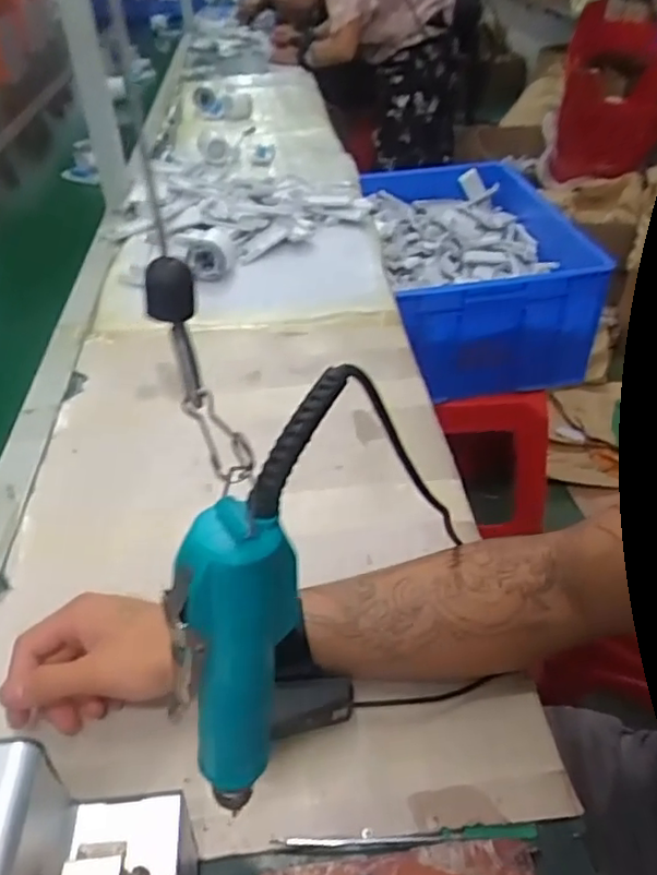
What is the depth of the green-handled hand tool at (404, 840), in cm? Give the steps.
Edge pixels: (279, 845), (537, 830)
Real size across the line of sight ≈ 15.1 cm
Size in pixels = √((537 - 279)² + (845 - 830)²) = 258 px
Focal length ≈ 680 px
Distance = focal length × real size / size in pixels = 680 × 15.1 / 258 = 39.8 cm
